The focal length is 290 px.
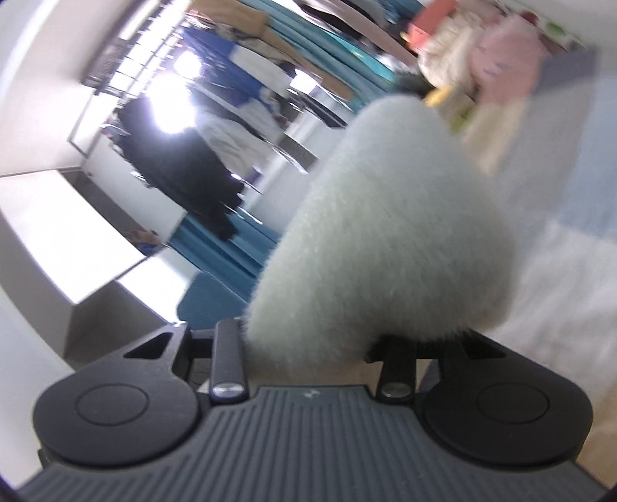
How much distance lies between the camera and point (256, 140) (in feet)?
4.68

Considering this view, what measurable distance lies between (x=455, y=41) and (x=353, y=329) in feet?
4.96

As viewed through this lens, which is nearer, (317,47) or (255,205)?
(317,47)

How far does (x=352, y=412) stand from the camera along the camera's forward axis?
50 mm

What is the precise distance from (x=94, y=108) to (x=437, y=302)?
191.6 cm

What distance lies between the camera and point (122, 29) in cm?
112.4

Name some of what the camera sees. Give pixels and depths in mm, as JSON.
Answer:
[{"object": "dark coat", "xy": [181, 170], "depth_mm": 1103}, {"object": "bedspread", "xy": [559, 247], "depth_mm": 191}, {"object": "fleece", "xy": [386, 247], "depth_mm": 74}]

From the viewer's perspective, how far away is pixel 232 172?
143.8 centimetres

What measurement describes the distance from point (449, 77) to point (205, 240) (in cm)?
193.4

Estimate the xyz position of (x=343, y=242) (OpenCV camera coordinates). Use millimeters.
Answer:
(8, 1, 78)

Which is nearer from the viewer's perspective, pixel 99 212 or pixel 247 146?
pixel 247 146

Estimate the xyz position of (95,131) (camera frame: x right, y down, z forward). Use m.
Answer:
(-1.317, -0.657, 1.279)

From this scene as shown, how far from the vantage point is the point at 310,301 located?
0.258 ft

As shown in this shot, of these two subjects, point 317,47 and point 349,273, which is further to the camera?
point 317,47

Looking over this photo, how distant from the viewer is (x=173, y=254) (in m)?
1.98

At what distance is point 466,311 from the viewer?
7.5 centimetres

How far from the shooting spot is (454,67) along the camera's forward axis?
1030 mm

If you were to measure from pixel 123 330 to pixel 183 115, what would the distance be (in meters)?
1.29
